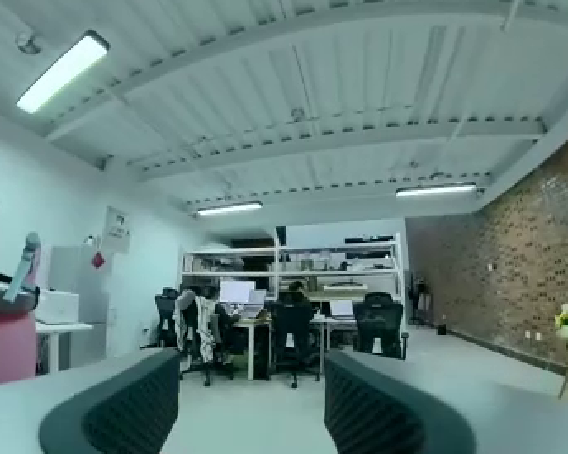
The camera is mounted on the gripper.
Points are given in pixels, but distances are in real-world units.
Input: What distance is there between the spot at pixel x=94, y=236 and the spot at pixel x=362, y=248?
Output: Around 3.79 meters
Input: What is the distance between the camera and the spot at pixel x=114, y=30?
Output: Around 1.27 meters
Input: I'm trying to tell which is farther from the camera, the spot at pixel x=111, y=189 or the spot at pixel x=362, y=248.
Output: The spot at pixel x=362, y=248
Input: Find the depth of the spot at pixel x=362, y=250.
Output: Around 4.01 meters
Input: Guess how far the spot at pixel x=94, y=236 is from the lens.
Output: Around 2.34 meters
